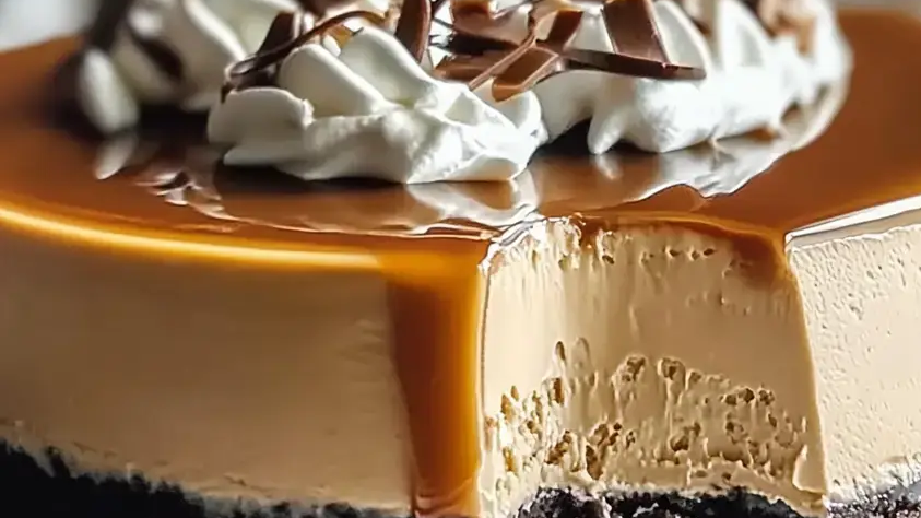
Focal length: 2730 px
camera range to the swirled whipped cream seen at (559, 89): 49 centimeters
